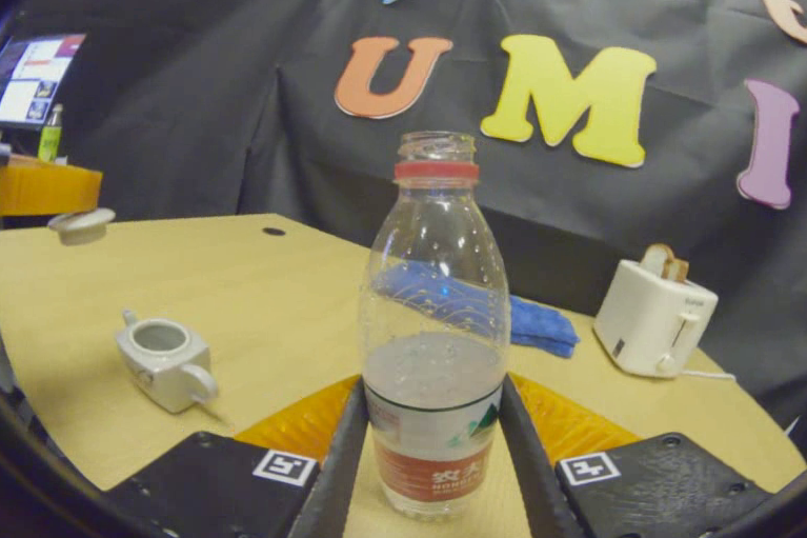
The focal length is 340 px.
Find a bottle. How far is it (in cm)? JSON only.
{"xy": [434, 319], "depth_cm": 10.5}
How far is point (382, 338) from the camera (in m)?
0.109
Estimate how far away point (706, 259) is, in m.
0.495
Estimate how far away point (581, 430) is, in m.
0.084
